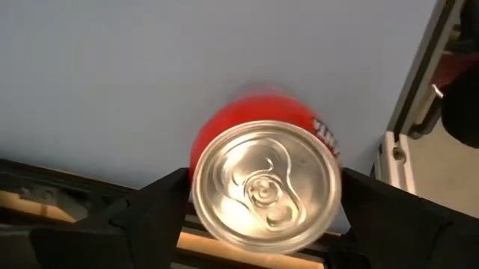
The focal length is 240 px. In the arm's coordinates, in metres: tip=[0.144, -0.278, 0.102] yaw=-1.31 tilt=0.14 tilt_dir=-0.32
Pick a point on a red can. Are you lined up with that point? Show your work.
Red can: at (266, 186)
Going straight down, the gripper lands at: (264, 179)
Gap right in the image: about -0.003 m
Gap up in the image: about 0.008 m, after correcting for the viewing angle (in raw pixels, the point is below the landing spot)
Image right, in the arm's axes = (cos(yaw), sin(yaw)) = (cos(-1.31), sin(-1.31)) = (0.258, -0.966)
Image up, in the arm's axes = (-sin(yaw), cos(yaw)) = (0.966, 0.258)
Move = gap right * image right + gap up * image up = -0.003 * (0.258, -0.966) + 0.008 * (0.966, 0.258) = (0.007, 0.005) m
Target = tip + move = (0.144, -0.278) + (0.007, 0.005) = (0.151, -0.273) m
Distance to move = sqrt(0.007^2 + 0.005^2) = 0.009 m
Lined up (within 0.02 m)? 0.009 < 0.02, so yes
